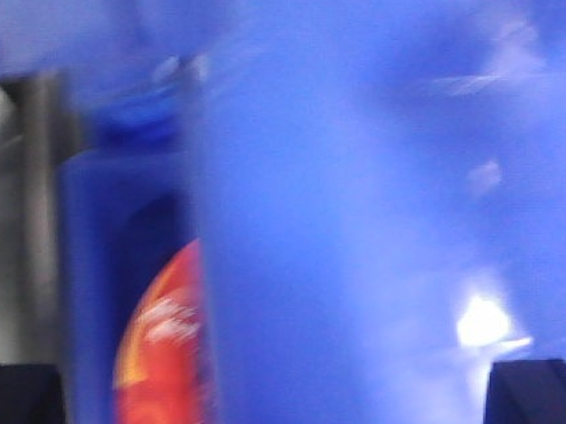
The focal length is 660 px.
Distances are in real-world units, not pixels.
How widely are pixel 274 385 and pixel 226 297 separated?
2.8 cm

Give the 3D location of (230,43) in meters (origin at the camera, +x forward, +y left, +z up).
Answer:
(0.235, 0.019, 0.060)

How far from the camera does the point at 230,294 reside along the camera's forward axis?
188 millimetres

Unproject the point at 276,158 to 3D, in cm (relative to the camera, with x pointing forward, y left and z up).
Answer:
(20.7, 0.2, 1.7)

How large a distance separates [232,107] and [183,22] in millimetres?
79

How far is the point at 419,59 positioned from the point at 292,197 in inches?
5.16

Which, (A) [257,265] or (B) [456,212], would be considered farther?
(B) [456,212]

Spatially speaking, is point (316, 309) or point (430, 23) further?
point (430, 23)

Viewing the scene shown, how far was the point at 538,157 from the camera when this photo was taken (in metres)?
0.330

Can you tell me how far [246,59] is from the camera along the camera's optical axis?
0.717 ft

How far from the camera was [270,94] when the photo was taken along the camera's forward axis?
8.33 inches

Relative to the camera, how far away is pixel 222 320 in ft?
0.611

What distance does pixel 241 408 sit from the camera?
175 mm

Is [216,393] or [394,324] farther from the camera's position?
[394,324]

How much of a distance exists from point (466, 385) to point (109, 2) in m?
0.217

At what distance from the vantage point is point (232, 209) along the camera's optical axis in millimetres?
202

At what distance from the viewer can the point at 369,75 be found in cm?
30.7

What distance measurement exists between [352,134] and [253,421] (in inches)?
7.33

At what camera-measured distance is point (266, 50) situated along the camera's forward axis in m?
0.211

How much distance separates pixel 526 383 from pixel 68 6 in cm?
23.4

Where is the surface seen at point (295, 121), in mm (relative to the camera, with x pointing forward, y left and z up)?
(206, -4, 28)
